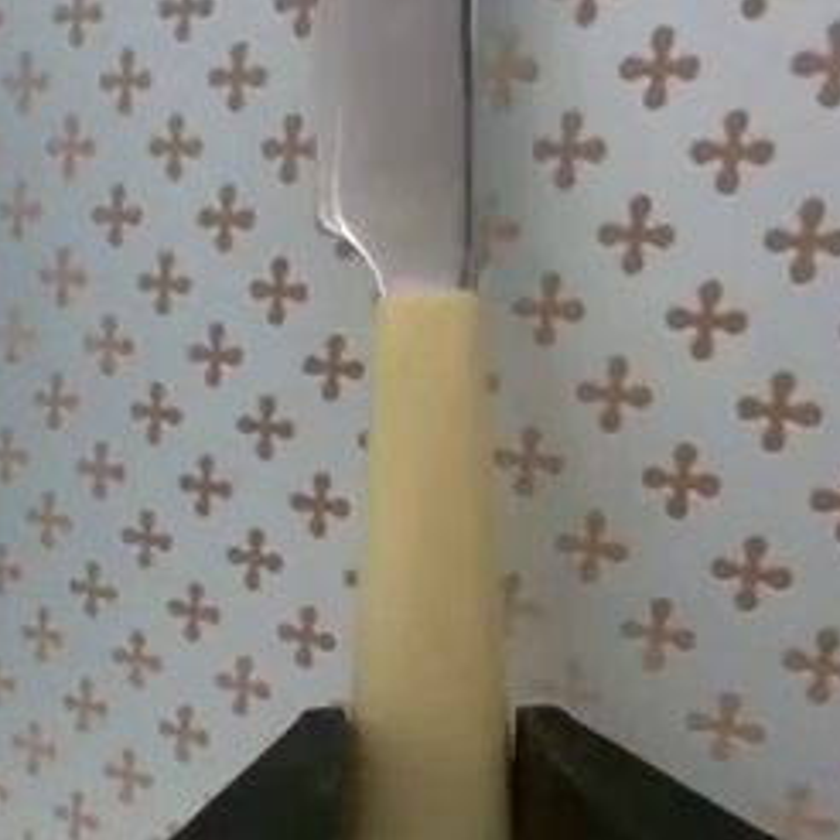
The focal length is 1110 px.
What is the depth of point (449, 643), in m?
0.10
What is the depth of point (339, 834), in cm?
8.5
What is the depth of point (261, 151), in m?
0.13
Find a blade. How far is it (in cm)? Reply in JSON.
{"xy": [394, 15], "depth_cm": 10.6}
